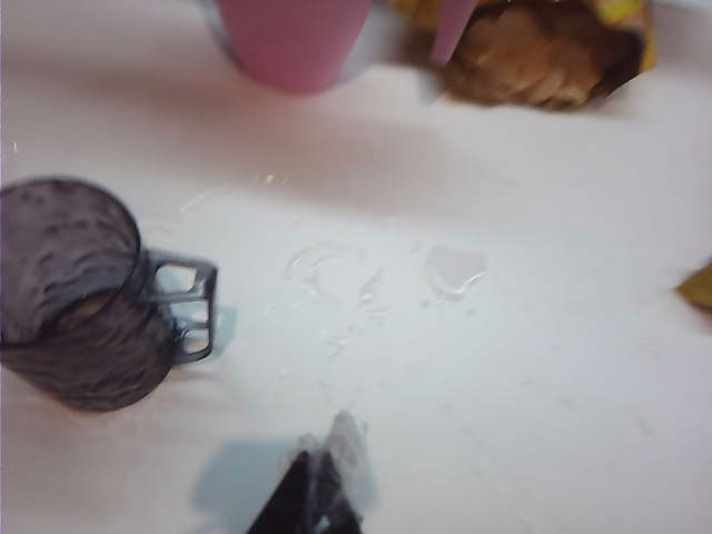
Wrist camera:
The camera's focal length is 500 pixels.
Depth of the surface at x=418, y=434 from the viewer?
28.0 cm
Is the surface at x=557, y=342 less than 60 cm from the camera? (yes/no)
Yes
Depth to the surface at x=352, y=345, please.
30.1 cm
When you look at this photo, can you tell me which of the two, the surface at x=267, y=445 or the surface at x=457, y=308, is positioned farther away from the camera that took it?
The surface at x=457, y=308
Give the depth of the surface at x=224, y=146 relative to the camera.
36.3 cm
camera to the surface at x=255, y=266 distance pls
31.9 cm
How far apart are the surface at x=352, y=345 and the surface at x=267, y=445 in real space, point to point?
7.3 cm
